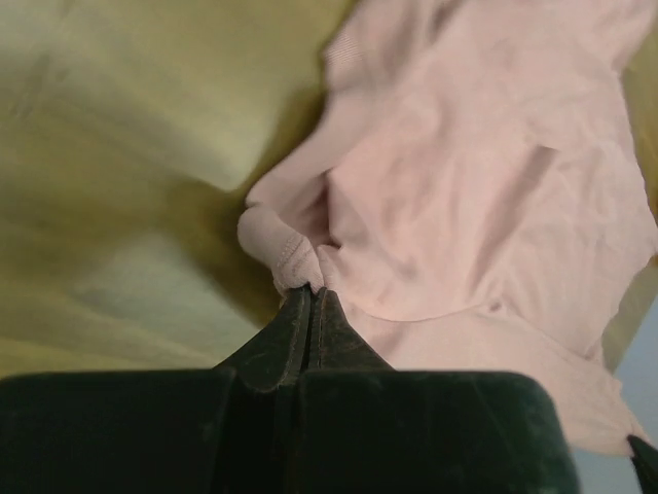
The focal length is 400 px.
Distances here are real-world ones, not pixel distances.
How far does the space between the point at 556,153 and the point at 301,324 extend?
0.311m

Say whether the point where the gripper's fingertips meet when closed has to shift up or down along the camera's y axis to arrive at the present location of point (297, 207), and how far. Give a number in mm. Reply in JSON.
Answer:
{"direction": "up", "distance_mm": 39}

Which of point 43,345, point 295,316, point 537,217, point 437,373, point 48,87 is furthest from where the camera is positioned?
point 537,217

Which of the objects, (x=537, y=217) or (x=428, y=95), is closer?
(x=428, y=95)

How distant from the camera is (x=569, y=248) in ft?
1.309

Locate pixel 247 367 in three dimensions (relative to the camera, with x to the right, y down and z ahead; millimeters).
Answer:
(-16, 22, 77)

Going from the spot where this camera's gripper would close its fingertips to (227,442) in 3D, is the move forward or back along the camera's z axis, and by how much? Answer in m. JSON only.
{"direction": "back", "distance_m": 0.109}

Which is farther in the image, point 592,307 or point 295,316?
point 592,307

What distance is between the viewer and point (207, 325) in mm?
196

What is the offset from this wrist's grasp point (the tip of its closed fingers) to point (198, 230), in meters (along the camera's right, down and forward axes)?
(-0.053, -0.026, 0.029)

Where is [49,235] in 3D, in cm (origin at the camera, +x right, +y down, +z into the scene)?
(-10.3, -0.6, 14.5)

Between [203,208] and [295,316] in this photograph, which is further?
[203,208]

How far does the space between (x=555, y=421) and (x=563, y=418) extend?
54.1cm

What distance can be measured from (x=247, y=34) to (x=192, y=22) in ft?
0.073

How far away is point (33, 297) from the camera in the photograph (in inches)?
5.85

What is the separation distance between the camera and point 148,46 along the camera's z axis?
145mm

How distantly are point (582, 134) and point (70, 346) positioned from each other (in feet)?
1.320

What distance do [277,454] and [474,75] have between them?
25.4 centimetres

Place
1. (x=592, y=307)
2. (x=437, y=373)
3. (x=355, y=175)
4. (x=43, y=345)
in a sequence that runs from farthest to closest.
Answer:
(x=592, y=307)
(x=355, y=175)
(x=43, y=345)
(x=437, y=373)

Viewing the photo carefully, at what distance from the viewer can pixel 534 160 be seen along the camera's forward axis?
316mm

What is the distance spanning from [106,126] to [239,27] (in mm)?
65

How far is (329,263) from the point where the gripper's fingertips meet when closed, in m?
0.062

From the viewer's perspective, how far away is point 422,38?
0.212 m

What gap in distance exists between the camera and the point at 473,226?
29.2cm

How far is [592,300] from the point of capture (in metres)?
0.481

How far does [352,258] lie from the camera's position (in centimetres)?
22.3

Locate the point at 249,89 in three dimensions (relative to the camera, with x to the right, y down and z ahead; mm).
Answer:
(-35, -70, 171)
